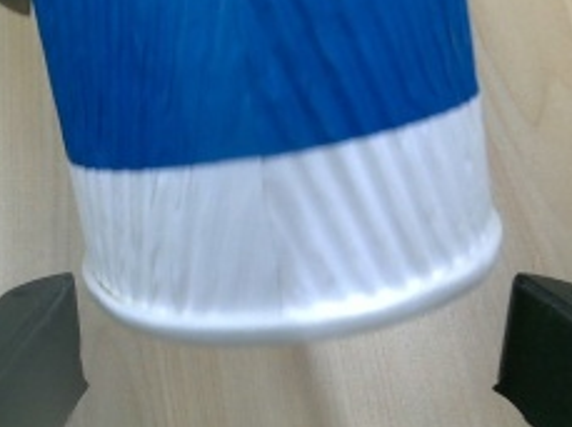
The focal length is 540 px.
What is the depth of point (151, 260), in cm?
7.5
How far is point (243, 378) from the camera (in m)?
0.181
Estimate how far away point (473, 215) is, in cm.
7.6
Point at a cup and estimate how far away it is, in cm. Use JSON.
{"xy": [276, 158], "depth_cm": 6.4}
